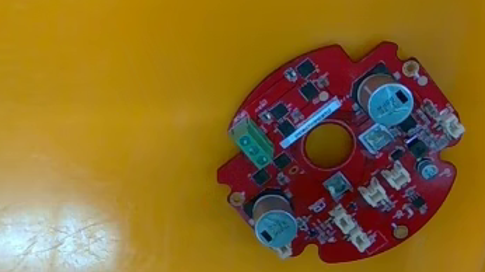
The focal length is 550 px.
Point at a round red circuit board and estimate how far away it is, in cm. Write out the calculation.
Pixel: (338, 154)
Endpoints: (251, 226), (432, 81)
Apparent span = sqrt((432 - 251)^2 + (226 - 81)^2) = 232 px
True span ≈ 8.8 cm
Distance = focal length * true span / apparent span = 550 * 8.8 / 232 = 20.9 cm
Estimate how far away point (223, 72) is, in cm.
21.0
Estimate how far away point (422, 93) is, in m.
0.207
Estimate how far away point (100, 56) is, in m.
0.204
